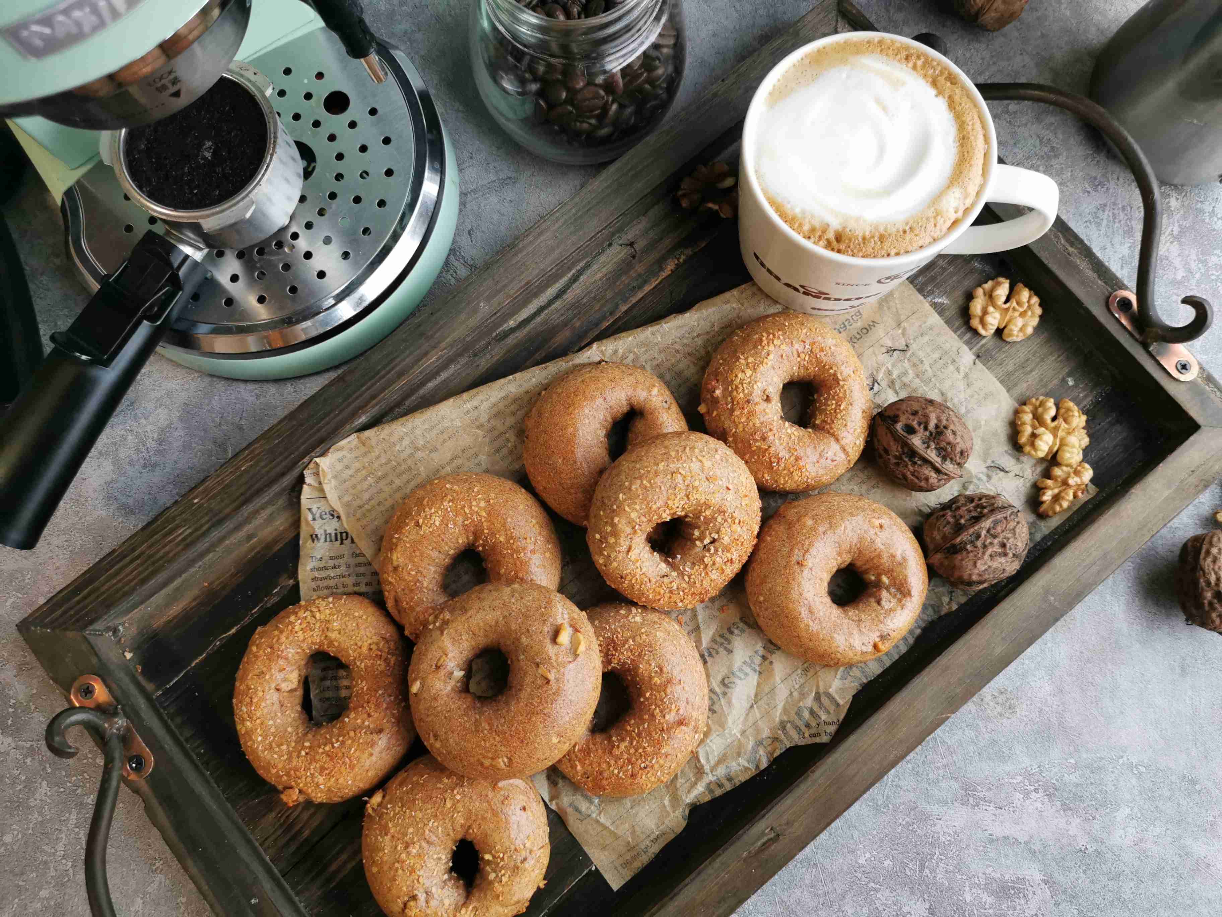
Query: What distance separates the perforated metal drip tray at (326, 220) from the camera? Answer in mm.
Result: About 429 millimeters
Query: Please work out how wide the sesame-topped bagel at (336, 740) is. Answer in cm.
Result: About 7.6 centimeters
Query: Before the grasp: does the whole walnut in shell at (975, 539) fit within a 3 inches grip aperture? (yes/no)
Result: Yes
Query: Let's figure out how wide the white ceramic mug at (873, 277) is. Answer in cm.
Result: About 11.6 centimeters
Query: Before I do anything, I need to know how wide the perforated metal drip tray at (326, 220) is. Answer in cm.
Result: About 14.8 centimeters
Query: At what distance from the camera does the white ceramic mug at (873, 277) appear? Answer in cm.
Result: About 39.9 centimeters
